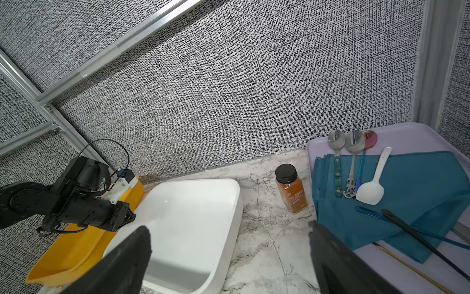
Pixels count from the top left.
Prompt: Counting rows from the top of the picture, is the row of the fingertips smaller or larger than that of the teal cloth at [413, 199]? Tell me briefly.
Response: The row number is larger for the fingertips.

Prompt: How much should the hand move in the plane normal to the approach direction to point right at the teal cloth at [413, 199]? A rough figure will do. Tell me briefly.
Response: Move 33 cm to the right and 13 cm down.

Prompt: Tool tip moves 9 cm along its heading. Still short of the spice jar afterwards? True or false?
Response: True.

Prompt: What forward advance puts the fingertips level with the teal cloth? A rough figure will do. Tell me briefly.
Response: Around 16 cm forward.

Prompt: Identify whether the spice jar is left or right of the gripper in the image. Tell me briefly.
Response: The spice jar? right.

